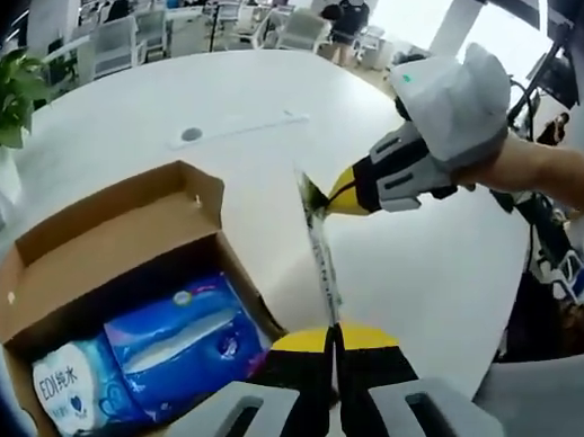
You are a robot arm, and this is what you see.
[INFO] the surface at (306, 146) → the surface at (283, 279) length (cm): 25.7
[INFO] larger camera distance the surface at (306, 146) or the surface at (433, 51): surface at (433, 51)
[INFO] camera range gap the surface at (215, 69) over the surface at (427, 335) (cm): 37.3
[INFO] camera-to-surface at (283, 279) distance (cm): 26.1
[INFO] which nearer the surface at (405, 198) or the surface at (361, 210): surface at (405, 198)
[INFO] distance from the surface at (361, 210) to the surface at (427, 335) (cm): 18.6
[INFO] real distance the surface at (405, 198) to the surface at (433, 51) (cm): 491.1
